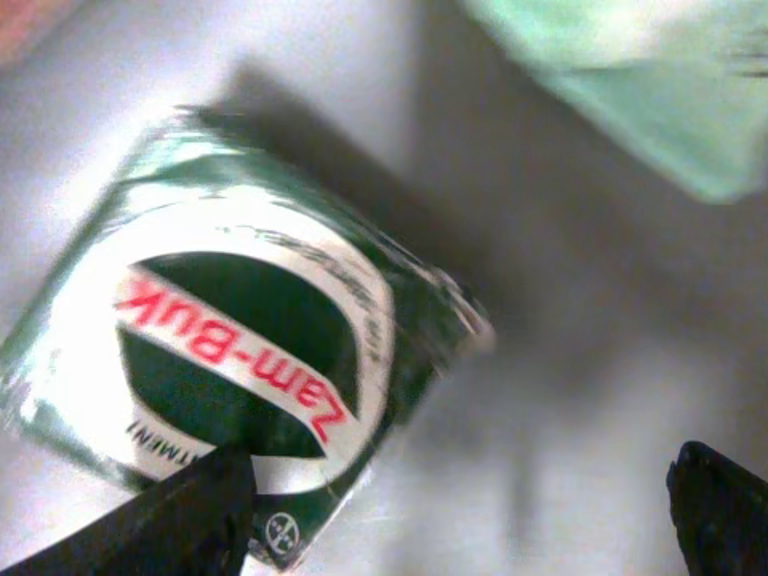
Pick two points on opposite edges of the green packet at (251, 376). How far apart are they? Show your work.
Physical size ~ 6.3 cm
Endpoints: (71, 245), (369, 461)
Size in pixels = sqrt((369 - 71)**2 + (461 - 245)**2) = 368 px
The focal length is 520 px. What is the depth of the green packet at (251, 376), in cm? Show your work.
Depth = focal length * physical size / size in pixels = 520 * 6.3 / 368 = 8.9 cm
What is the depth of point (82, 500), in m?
0.107
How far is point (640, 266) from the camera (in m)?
0.125
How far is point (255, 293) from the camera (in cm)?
8.8
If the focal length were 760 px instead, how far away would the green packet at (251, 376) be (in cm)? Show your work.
Depth = focal length * physical size / size in pixels = 760 * 6.3 / 368 = 13.0 cm
